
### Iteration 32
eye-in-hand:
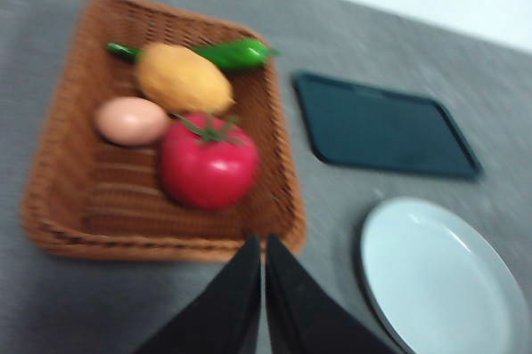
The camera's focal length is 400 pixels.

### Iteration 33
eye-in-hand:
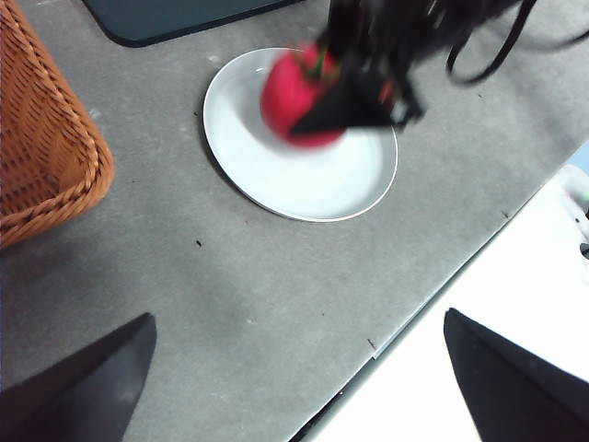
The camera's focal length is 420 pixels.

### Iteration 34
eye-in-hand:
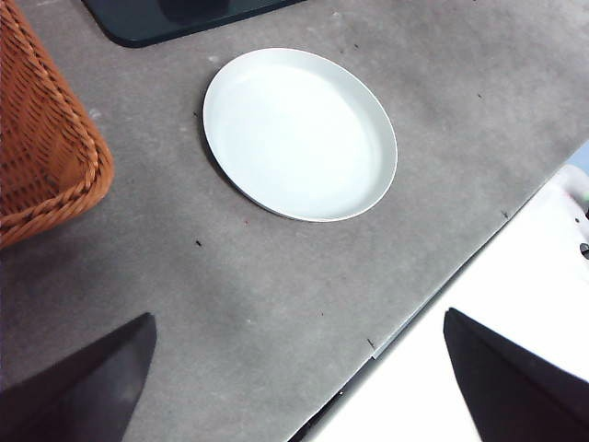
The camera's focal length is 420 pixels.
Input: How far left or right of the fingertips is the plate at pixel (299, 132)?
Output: About 0.3 cm left, I think.
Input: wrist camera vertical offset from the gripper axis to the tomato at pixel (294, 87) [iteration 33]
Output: Just 5.5 cm up.
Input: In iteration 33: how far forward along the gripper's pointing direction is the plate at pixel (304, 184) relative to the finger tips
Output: Roughly 26.0 cm ahead of the tips.
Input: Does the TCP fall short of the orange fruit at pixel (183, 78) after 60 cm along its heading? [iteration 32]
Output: no
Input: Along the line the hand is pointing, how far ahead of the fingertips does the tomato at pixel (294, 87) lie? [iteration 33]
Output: About 23.4 cm.
